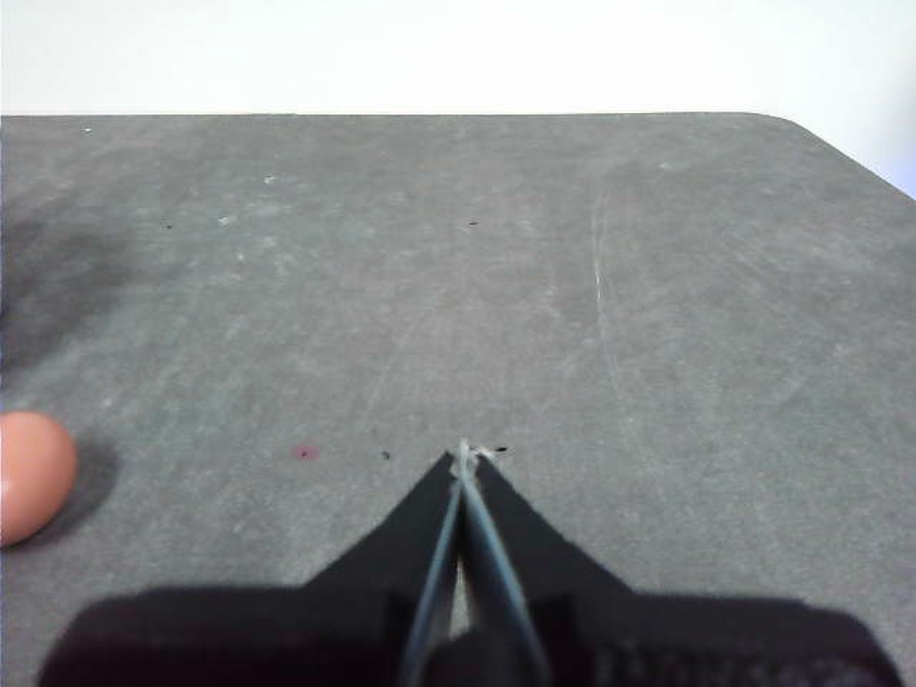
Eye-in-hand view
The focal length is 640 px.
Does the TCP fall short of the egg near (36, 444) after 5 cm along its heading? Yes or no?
Yes
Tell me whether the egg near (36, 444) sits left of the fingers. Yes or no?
Yes
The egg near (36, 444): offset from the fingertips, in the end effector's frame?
Left: 16.4 cm, down: 5.3 cm, forward: 10.0 cm
